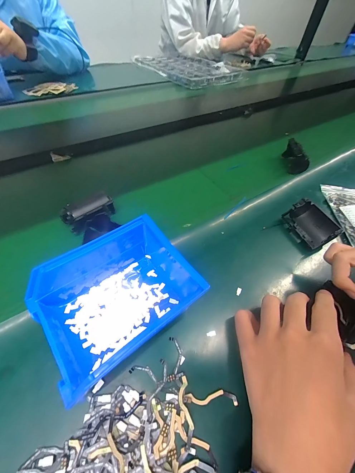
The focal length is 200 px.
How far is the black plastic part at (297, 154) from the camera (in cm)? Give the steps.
Opposite edges: (288, 139), (304, 171)
Actual size ≈ 7.9 cm
Size in pixels = √((304 - 288)² + (171 - 139)²) = 36 px
Distance = focal length × actual size / size in pixels = 200 × 7.9 / 36 = 43.9 cm
